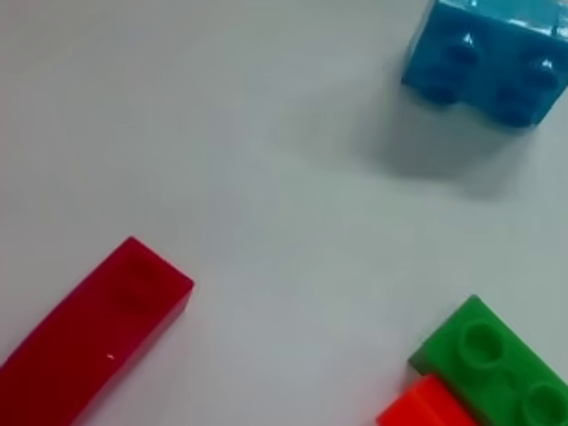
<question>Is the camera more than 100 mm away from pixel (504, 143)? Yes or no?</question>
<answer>Yes.</answer>
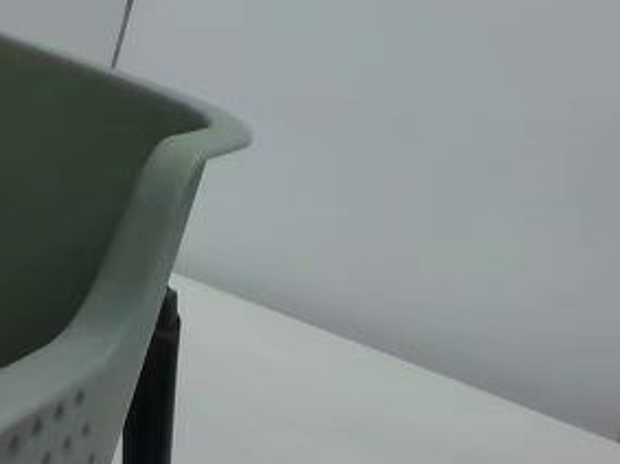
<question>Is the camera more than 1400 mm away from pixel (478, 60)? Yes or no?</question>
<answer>No.</answer>
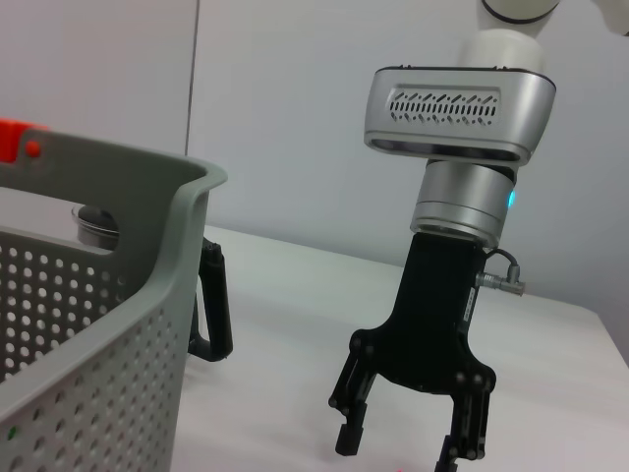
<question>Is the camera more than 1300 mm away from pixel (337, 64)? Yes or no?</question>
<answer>No.</answer>
